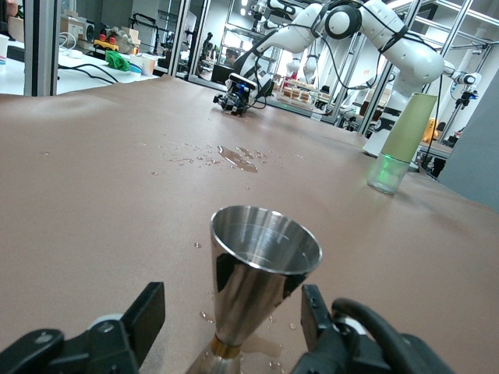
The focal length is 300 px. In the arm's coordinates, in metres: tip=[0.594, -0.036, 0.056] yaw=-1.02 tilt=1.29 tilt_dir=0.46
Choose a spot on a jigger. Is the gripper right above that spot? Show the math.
Jigger: pixel (263, 253)
Where the gripper would land: (232, 304)
Error right in the image ~ 0.005 m
Error up in the image ~ -0.009 m (measured in the arm's xy plane; from this camera angle, the point appears above the landing spot)
Image right, in the arm's axes = (cos(yaw), sin(yaw)) = (cos(-1.02), sin(-1.02)) = (0.523, -0.852)
Image up, in the arm's axes = (-sin(yaw), cos(yaw)) = (0.852, 0.523)
Move = error right * image right + error up * image up = 0.005 * (0.523, -0.852) + (-0.009) * (0.852, 0.523) = (-0.005, -0.009) m
Goal = tip + move = (0.594, -0.036) + (-0.005, -0.009) = (0.589, -0.045) m
Distance to move = sqrt((-0.005)**2 + (-0.009)**2) = 0.010 m
Lined up (within 0.02 m)? 0.010 < 0.02, so yes
